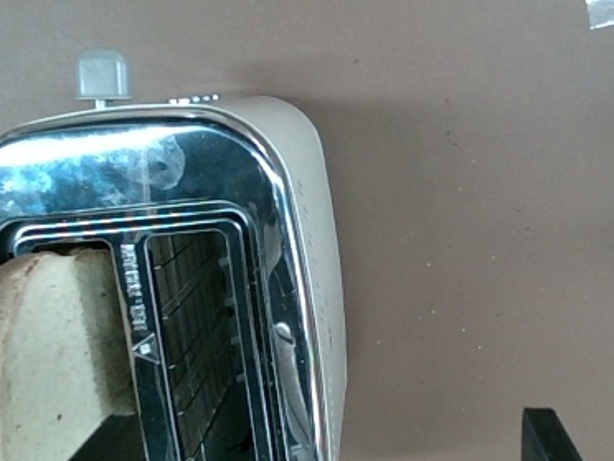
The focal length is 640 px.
Is it false that the toaster sits left of the photo's centre?
no
Left or right: which direction should I push the toaster to widen its gap from the photo's centre line?
left
